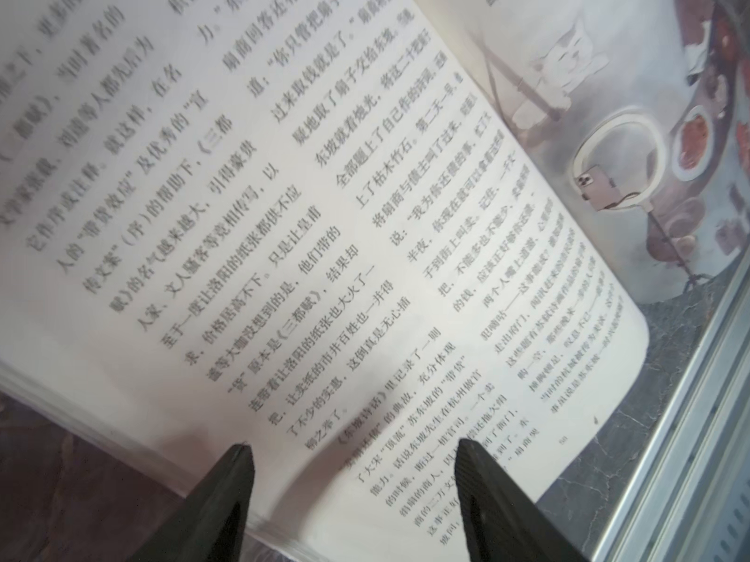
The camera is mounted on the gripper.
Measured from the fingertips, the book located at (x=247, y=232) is 71 millimeters away.
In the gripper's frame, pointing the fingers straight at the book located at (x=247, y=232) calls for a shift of 32 millimeters to the left and 57 millimeters up.
